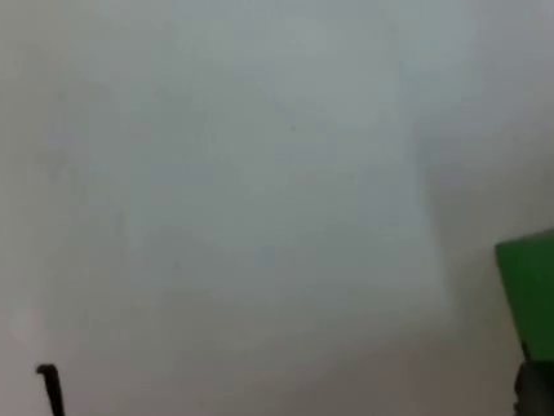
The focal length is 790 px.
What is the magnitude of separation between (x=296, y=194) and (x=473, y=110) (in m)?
0.039

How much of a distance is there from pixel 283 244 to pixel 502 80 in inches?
2.13

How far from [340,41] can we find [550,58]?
0.043 metres

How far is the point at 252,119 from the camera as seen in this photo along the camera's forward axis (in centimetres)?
13.7

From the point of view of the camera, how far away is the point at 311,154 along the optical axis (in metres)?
0.139

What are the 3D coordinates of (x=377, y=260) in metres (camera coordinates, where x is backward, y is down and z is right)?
(-0.140, 0.009, 0.018)

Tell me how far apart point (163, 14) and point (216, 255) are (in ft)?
0.139

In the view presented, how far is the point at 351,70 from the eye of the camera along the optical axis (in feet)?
0.472

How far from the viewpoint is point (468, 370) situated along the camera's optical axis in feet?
0.463

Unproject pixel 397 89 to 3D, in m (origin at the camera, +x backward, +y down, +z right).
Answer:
(-0.146, -0.022, 0.022)

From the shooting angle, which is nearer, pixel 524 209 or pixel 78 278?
pixel 78 278

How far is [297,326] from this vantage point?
0.441 ft

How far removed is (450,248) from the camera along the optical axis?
144mm

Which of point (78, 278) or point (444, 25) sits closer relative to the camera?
point (78, 278)

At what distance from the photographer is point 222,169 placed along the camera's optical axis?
0.442 ft

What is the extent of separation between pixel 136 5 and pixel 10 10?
0.067 ft

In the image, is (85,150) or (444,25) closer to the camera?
(85,150)

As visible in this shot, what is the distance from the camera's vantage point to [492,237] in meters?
0.146

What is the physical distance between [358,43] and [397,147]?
0.067 ft

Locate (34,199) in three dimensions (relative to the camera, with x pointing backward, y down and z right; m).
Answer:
(-0.126, -0.001, -0.039)

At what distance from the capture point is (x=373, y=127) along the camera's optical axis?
0.470 feet
